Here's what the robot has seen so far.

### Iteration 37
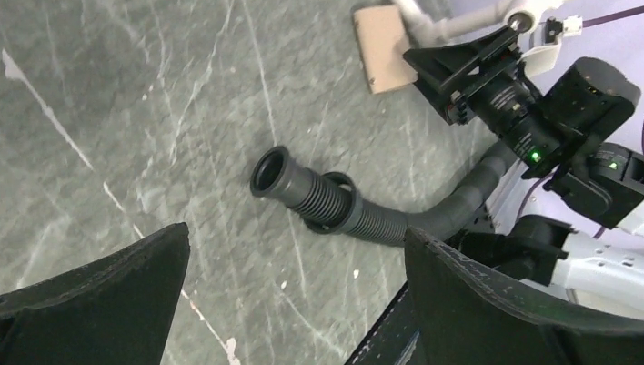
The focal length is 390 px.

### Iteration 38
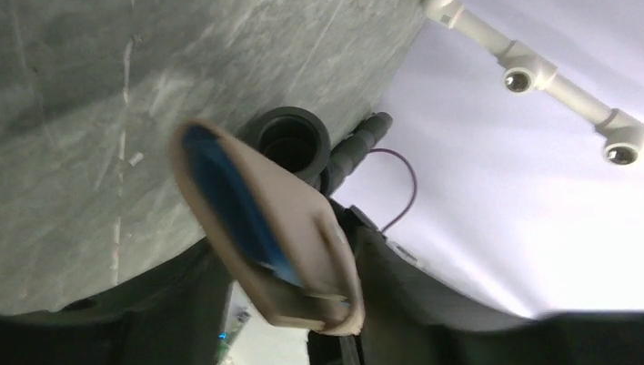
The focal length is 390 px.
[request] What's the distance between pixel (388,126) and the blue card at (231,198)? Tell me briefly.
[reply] Straight-line distance, pixel (388,126) to the blue card at (231,198): 69.6 centimeters.
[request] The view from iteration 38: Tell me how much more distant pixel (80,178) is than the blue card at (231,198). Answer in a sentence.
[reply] Compared with the blue card at (231,198), pixel (80,178) is farther from the lens by 5.0 centimeters.
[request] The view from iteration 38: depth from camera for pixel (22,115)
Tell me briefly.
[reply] Looking through the camera, pixel (22,115) is about 11.3 centimeters away.
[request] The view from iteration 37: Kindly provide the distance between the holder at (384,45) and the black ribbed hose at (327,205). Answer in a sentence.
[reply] The distance from the holder at (384,45) to the black ribbed hose at (327,205) is 25.1 centimeters.
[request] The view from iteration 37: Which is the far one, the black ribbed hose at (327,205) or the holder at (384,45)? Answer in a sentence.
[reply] Comparing how far the black ribbed hose at (327,205) and the holder at (384,45) are from the camera, the farther is the holder.
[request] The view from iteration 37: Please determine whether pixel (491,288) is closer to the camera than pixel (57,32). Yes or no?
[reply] yes
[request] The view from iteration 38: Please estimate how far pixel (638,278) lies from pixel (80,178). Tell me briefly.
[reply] Pixel (638,278) and pixel (80,178) are 90.3 centimeters apart.
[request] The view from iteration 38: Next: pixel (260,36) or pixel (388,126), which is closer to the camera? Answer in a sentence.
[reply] When pixel (260,36) and pixel (388,126) are compared by distance to the camera, the closer is pixel (260,36).
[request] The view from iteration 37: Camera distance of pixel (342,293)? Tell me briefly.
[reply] Pixel (342,293) has a depth from the camera of 46.5 centimeters.
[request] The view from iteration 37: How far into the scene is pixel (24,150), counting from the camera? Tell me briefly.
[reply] Pixel (24,150) appears at a camera distance of 27.5 centimeters.
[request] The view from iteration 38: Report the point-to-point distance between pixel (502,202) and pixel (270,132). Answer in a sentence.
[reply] A string stretched from pixel (502,202) to pixel (270,132) would measure 64.9 centimeters.
